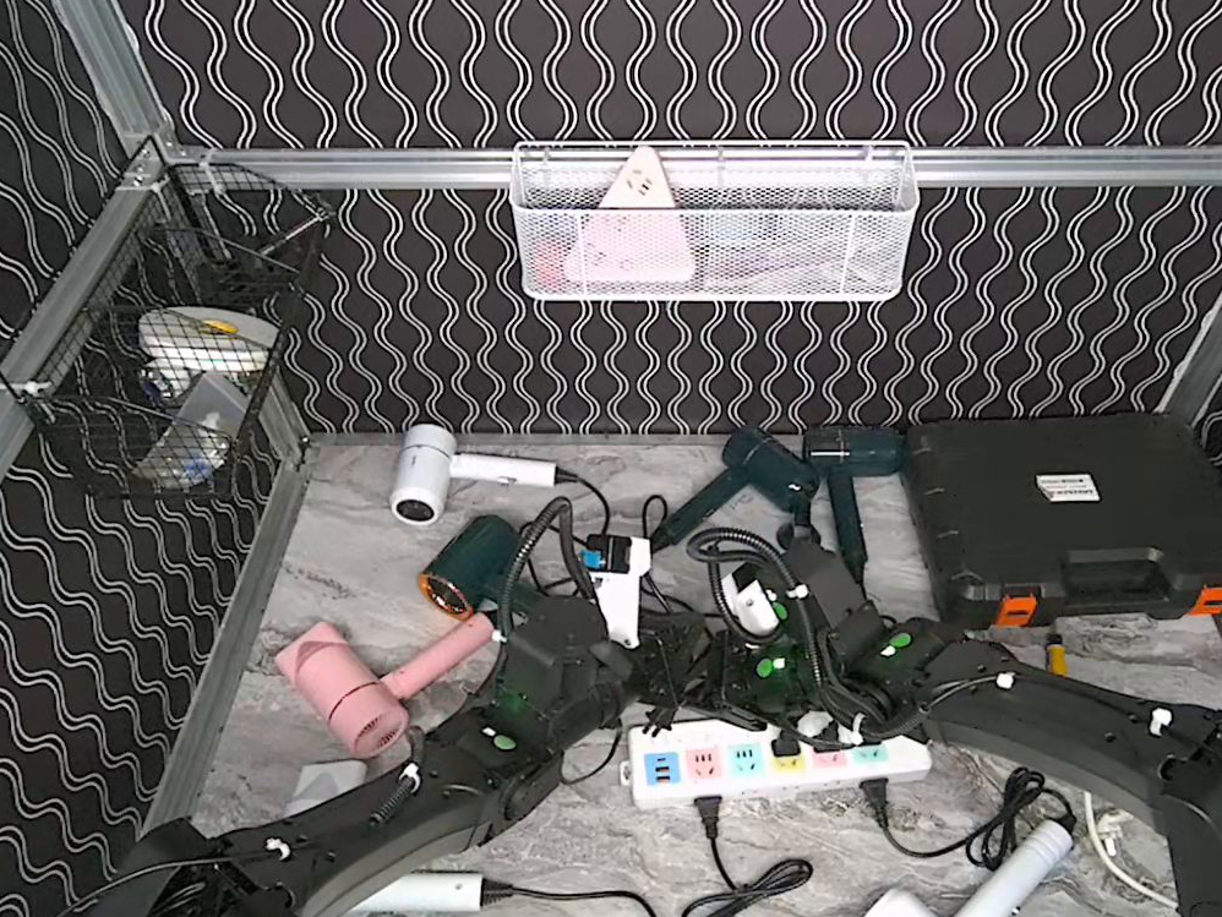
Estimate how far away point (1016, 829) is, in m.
0.891
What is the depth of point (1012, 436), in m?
1.131
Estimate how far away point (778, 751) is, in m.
0.917
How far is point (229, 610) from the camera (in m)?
1.120
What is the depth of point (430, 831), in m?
0.561
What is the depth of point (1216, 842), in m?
0.453
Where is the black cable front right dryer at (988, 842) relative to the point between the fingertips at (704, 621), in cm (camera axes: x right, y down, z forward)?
27.4, 21.7, 4.6
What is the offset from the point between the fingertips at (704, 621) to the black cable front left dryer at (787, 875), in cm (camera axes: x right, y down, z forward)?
7.8, 23.8, 1.8
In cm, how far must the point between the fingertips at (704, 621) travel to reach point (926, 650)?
23.9
